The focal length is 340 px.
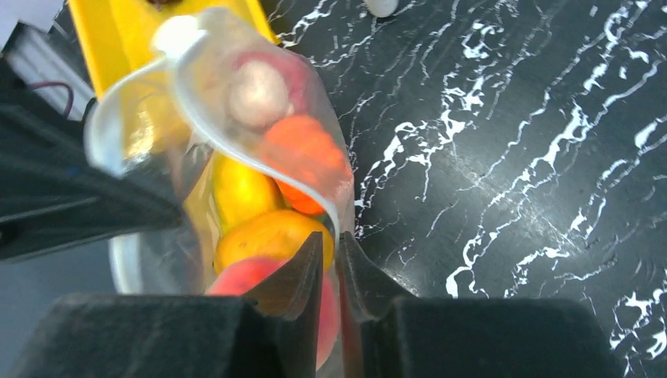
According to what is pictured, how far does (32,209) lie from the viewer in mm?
138

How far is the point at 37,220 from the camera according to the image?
0.147 meters

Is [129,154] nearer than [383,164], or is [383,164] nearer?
[129,154]

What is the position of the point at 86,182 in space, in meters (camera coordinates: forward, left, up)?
(0.139, 0.102, 0.004)

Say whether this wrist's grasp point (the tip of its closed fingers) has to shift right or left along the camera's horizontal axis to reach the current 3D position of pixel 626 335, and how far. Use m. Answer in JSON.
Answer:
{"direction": "right", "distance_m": 0.030}

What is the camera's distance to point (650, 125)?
0.322 metres

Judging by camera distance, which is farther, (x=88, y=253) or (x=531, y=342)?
(x=88, y=253)

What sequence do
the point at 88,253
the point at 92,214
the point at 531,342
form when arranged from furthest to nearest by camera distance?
the point at 88,253 → the point at 92,214 → the point at 531,342

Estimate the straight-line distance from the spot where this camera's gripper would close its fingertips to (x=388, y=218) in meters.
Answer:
0.247

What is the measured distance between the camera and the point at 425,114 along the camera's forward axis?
1.250 feet

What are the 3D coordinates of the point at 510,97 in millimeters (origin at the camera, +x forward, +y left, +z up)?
(357, -186, 100)

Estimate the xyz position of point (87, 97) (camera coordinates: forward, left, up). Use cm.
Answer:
(52.7, 38.5, 14.9)

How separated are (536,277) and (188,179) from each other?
1.113ft

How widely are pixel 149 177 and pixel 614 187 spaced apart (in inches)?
15.64

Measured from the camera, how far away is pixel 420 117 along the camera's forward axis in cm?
38.3

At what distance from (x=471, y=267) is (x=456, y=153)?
122 mm

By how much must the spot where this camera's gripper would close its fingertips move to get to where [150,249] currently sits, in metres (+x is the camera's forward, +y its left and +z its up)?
(0.026, 0.093, -0.010)

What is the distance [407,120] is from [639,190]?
232mm

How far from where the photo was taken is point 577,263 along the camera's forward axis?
1.095ft

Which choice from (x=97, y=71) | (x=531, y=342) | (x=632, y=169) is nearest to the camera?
(x=531, y=342)

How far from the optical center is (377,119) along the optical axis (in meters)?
0.396

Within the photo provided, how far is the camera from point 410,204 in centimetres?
38.2

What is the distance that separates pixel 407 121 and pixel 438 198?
3.64 inches

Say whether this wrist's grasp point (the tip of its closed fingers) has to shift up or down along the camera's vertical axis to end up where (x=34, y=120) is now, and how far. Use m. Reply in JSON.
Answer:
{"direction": "up", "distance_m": 0.048}

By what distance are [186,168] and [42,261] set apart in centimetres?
54.3

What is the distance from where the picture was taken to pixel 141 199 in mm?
154
